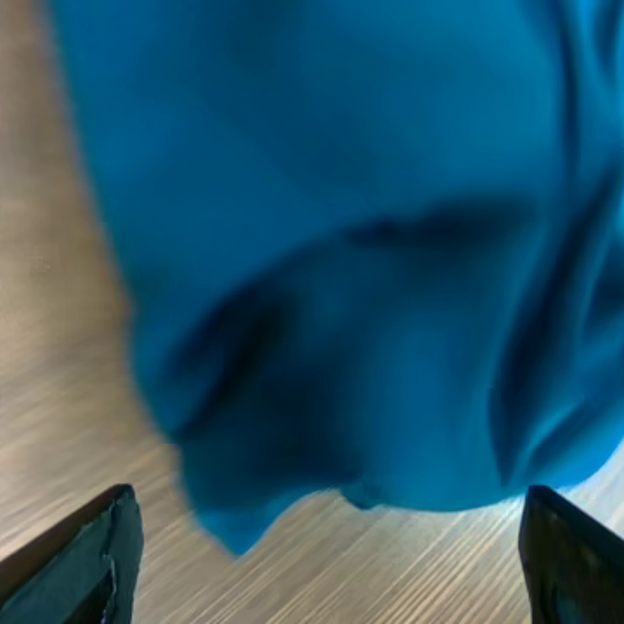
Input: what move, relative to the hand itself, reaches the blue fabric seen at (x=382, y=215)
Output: right: 1.8 cm, up: 1.1 cm, forward: 14.1 cm
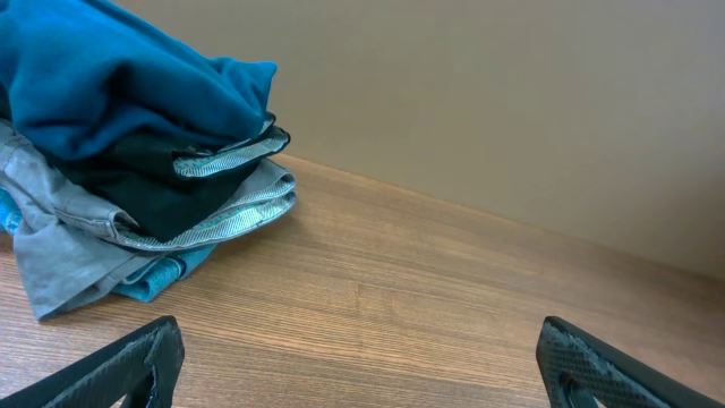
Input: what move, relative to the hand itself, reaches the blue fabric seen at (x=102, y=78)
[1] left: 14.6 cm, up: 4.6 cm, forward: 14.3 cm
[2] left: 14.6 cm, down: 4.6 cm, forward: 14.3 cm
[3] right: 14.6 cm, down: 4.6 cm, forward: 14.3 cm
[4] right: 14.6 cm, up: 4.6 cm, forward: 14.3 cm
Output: 1
